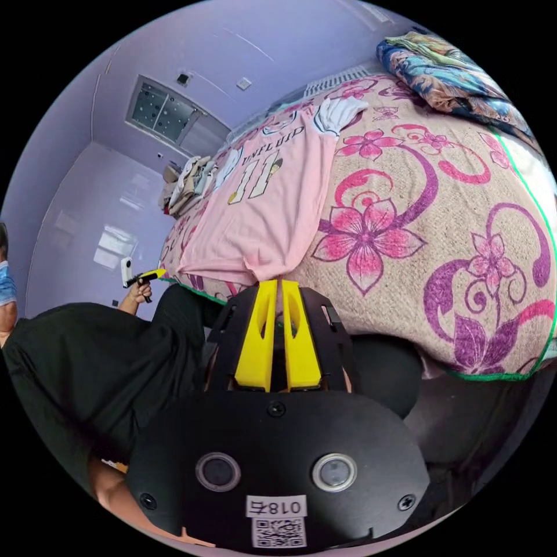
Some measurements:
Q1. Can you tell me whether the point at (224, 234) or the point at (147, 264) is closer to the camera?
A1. the point at (224, 234)

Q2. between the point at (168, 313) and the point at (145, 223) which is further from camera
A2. the point at (145, 223)

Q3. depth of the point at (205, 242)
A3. roughly 457mm

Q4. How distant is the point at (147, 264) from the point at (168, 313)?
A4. roughly 2426mm

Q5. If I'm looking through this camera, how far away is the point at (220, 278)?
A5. roughly 361mm

